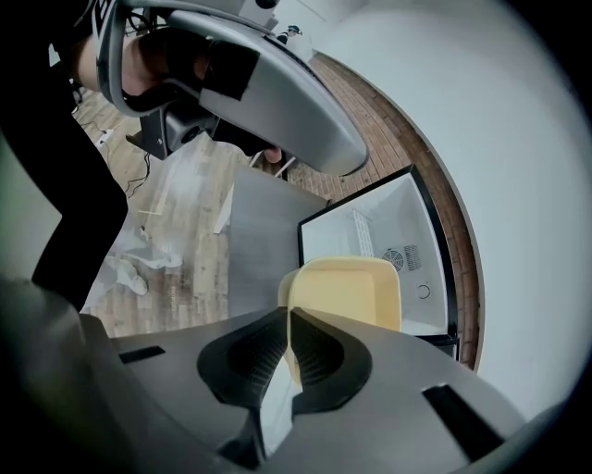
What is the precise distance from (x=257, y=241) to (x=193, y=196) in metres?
0.995

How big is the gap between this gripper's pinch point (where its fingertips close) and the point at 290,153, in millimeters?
103

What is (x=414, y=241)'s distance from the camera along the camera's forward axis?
41.2 centimetres

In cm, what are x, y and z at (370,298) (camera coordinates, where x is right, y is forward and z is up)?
(10.5, 16.9, -8.5)

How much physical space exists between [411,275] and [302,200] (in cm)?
59.3

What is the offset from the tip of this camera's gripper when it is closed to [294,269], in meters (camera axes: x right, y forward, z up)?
(0.007, 0.461, -0.085)

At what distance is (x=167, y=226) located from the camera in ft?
2.830

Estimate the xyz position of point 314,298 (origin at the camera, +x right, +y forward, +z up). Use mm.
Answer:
(21, 145, -68)

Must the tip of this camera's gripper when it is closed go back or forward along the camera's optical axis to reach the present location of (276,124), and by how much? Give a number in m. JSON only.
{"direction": "back", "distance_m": 0.061}

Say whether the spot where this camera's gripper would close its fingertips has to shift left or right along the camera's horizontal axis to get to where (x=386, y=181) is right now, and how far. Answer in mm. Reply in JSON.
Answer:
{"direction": "right", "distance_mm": 261}

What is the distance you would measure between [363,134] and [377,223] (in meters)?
0.930

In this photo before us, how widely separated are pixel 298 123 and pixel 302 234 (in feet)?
1.812

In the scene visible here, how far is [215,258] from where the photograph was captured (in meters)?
1.048

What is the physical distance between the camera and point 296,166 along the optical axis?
5.349ft

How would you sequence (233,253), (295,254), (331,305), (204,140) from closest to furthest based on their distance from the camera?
1. (331,305)
2. (233,253)
3. (295,254)
4. (204,140)

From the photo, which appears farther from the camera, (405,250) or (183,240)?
(183,240)

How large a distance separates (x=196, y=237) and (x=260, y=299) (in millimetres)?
892

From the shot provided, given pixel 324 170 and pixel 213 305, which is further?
pixel 213 305

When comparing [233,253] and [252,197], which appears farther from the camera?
[252,197]

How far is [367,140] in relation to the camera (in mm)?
913

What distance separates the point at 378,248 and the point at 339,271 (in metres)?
0.459

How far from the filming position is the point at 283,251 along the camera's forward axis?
1.842ft

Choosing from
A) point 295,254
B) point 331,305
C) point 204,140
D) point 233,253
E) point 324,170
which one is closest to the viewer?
point 324,170

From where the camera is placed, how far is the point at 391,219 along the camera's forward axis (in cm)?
48.9

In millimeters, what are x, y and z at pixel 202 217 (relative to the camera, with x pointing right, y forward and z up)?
(-789, 1056, 168)

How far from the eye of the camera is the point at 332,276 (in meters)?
0.155

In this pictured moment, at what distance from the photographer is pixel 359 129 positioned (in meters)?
0.978
